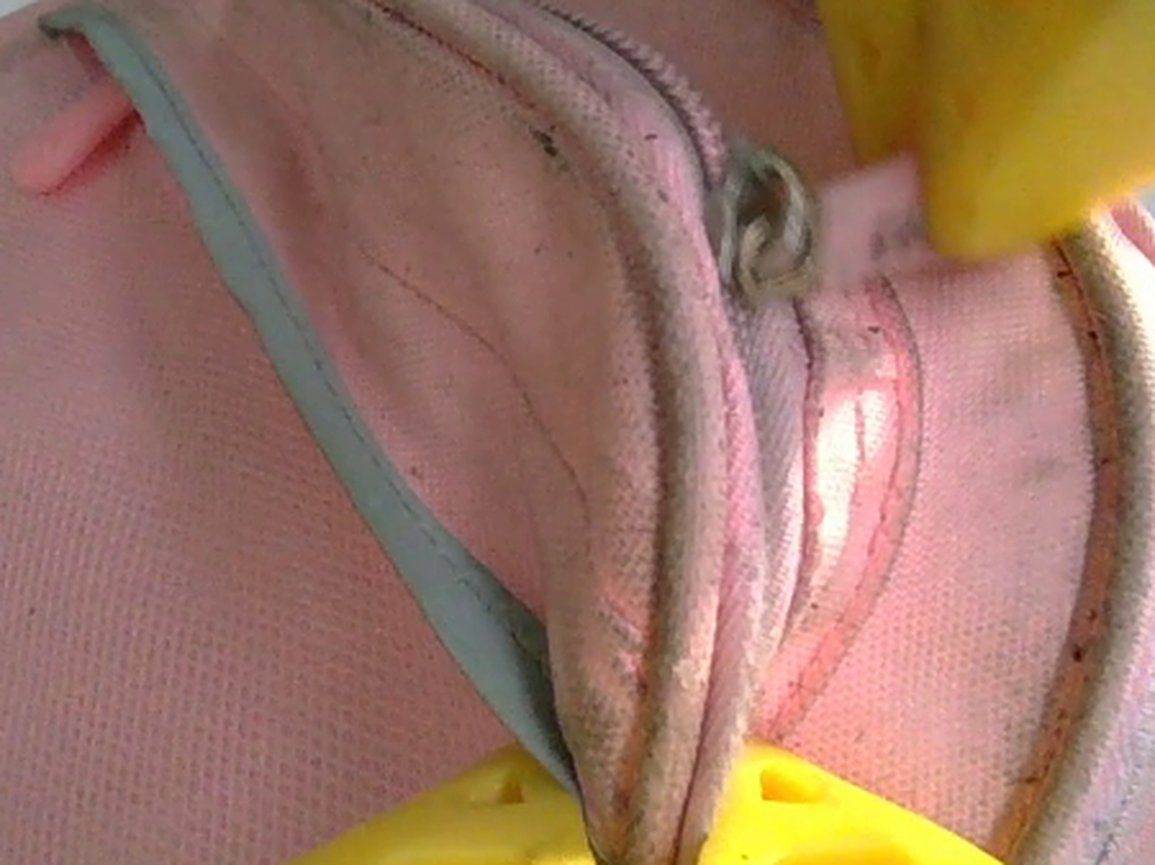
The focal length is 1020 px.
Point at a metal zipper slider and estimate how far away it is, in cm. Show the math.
Position in the image: (766, 227)
Edges: (763, 147), (763, 299)
Size in pixels = 299 - 147 = 152 px
True size ≈ 1.4 cm
Depth = focal length * true size / size in pixels = 1020 * 1.4 / 152 = 9.4 cm
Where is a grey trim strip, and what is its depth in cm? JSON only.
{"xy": [329, 432], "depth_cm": 10.9}
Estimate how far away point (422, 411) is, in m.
0.10
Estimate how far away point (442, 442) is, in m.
0.10
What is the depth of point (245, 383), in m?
0.13
